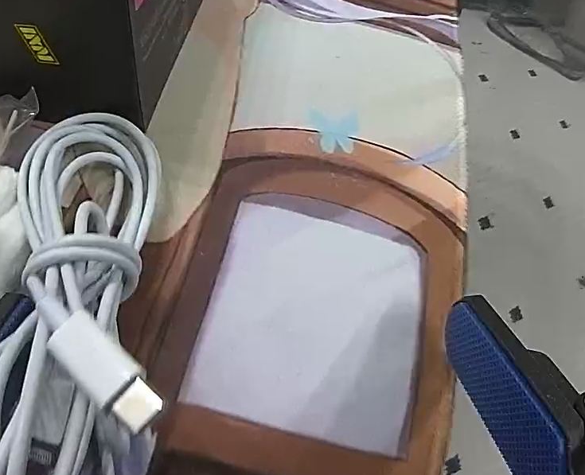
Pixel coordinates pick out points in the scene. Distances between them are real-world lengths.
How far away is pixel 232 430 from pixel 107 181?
75 millimetres

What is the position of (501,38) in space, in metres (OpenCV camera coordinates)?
(0.110, -0.097, 0.220)

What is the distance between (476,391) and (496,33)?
196 millimetres

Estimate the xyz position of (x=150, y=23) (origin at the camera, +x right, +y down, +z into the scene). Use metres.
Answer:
(-0.042, -0.063, 0.131)

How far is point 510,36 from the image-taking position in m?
0.224

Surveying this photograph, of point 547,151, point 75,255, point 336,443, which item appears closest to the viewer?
point 75,255

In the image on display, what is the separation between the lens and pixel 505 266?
147 mm

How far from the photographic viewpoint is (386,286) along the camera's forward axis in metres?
0.136

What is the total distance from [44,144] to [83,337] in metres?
0.063

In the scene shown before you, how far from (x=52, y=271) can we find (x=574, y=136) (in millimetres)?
207

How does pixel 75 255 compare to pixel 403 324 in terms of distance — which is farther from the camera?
pixel 403 324

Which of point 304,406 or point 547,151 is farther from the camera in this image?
point 547,151

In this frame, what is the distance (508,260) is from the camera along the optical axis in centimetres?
14.8

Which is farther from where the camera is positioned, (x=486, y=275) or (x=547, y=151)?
(x=547, y=151)

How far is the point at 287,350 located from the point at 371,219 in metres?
0.048

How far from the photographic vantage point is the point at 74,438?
0.078 metres

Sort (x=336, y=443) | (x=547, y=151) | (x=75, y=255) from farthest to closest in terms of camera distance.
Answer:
1. (x=547, y=151)
2. (x=336, y=443)
3. (x=75, y=255)

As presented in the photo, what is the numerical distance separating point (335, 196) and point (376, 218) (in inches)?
0.57

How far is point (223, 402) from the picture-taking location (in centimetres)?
11.4

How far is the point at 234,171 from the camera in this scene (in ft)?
0.490

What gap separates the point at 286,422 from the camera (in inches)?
4.48

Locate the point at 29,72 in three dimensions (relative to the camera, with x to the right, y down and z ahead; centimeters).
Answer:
(-8.1, -4.9, 12.9)

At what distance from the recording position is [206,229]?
138mm
